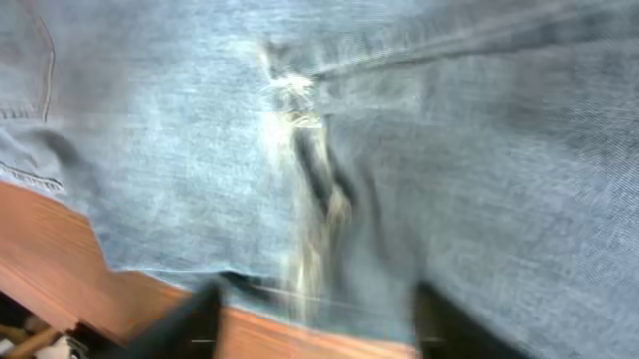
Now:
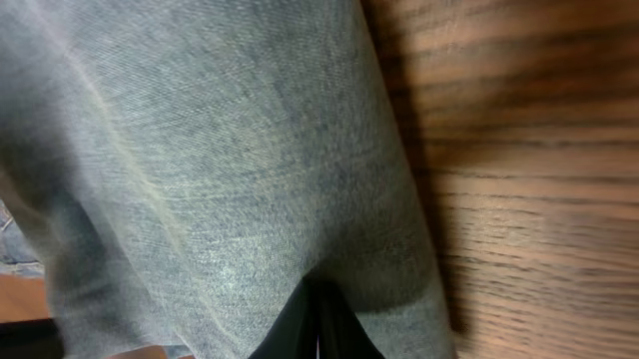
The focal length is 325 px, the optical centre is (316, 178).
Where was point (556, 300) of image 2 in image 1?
out of view
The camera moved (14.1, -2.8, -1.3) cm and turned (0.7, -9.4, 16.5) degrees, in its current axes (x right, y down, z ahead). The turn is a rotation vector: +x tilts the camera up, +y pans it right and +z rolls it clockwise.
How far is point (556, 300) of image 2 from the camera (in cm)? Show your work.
In image 1: out of view, so can't triangulate
Estimated depth ≈ 10.2 cm
